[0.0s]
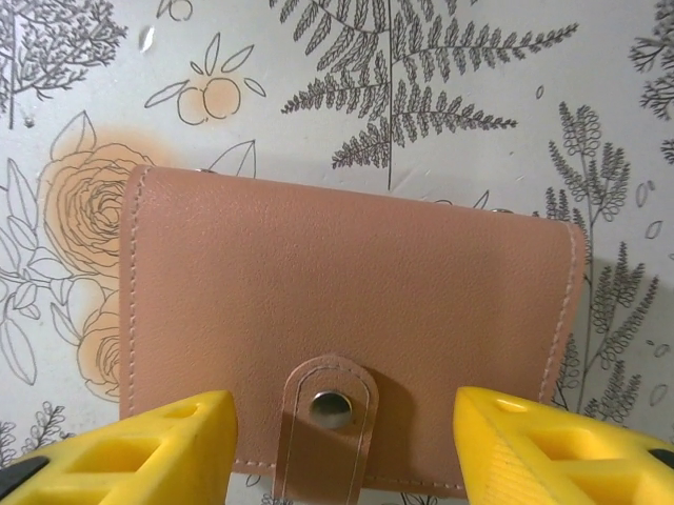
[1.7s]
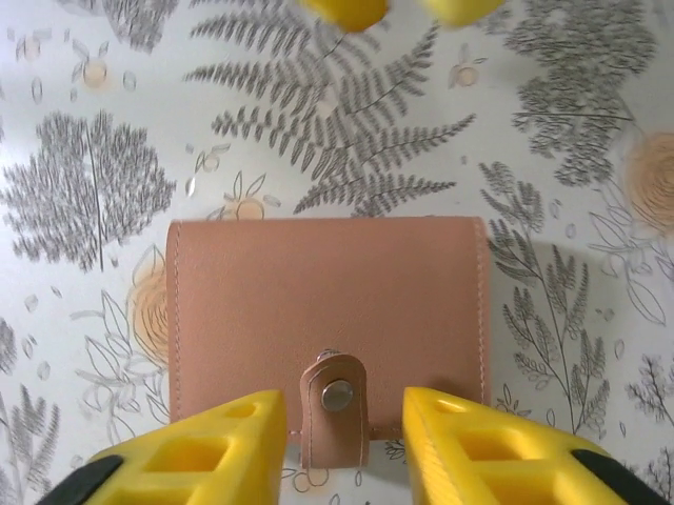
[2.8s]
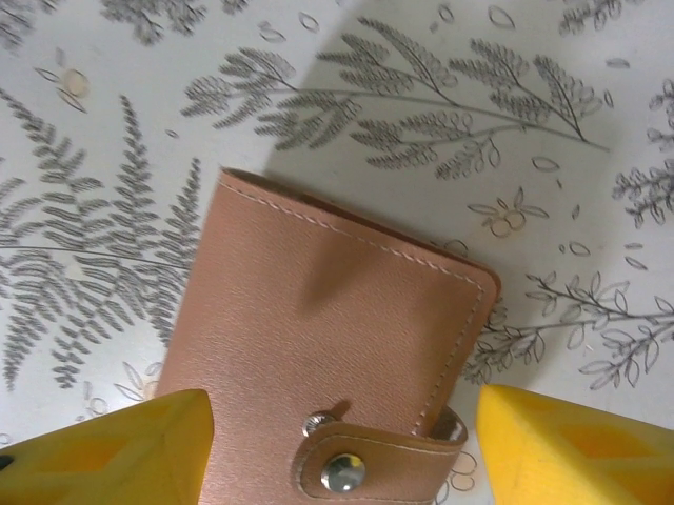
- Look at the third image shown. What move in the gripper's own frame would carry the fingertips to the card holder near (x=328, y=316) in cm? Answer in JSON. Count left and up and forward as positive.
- {"left_cm": 0.4, "up_cm": 1.7, "forward_cm": 1.2}
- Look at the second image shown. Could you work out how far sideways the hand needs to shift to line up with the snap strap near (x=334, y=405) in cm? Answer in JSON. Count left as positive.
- {"left_cm": 0.3}
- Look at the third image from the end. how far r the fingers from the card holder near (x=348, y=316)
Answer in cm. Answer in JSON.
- {"value_cm": 2.1}
